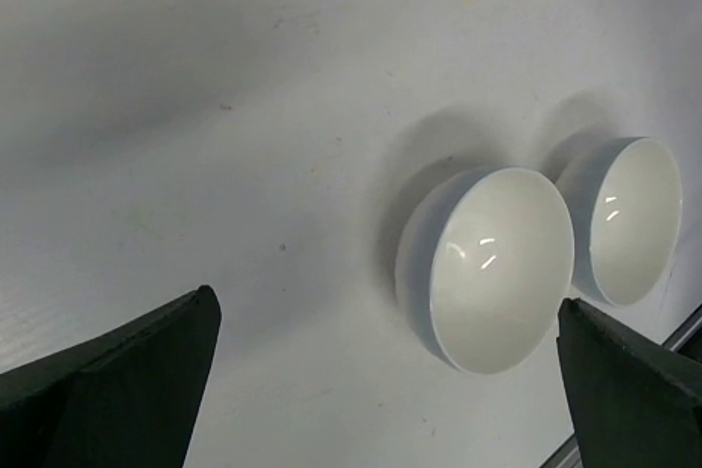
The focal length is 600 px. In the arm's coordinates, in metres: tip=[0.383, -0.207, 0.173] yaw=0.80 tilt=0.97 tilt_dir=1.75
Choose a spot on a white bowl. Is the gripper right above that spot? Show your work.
White bowl: at (483, 265)
Going straight down, the gripper lands at: (175, 235)
Error right in the picture ≈ 0.186 m
Error up in the picture ≈ -0.032 m
Picture right, in the arm's axes = (cos(yaw), sin(yaw)) = (cos(0.80), sin(0.80)) = (0.697, 0.717)
Picture up, in the arm's axes = (-sin(yaw), cos(yaw)) = (-0.717, 0.697)
Move = error right * picture right + error up * picture up = 0.186 * (0.697, 0.717) + (-0.032) * (-0.717, 0.697) = (0.153, 0.111) m
Goal = tip + move = (0.383, -0.207) + (0.153, 0.111) = (0.536, -0.096) m
Distance to move = sqrt(0.153^2 + 0.111^2) = 0.189 m
Lined up (within 0.02 m)? 0.189 >= 0.02, so no
